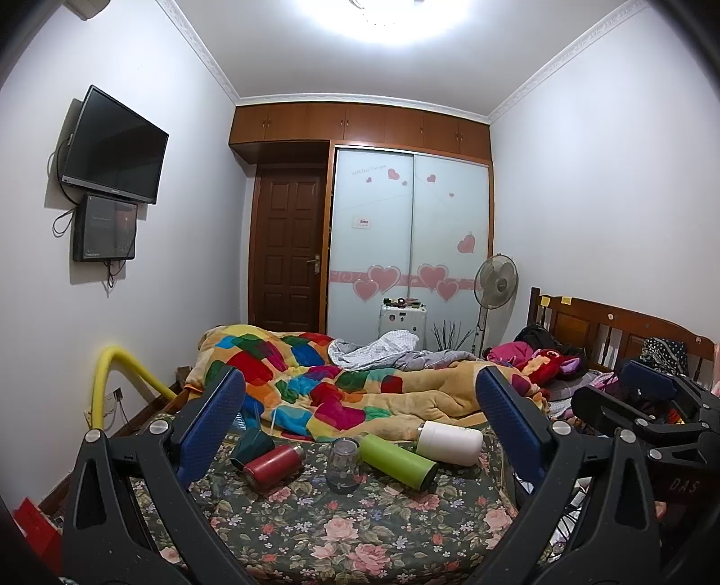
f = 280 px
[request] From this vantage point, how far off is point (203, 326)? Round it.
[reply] 2.1 m
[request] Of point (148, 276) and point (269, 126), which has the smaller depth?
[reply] Point (148, 276)
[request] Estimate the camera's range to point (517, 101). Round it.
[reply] 1.7 m
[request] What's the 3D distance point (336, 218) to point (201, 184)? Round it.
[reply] 1.2 m
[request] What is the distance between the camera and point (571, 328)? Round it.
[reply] 1.2 m
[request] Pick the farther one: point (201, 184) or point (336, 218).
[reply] Point (336, 218)
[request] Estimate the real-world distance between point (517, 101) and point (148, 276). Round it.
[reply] 3.1 m
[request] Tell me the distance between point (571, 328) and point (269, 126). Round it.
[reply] 2.9 m
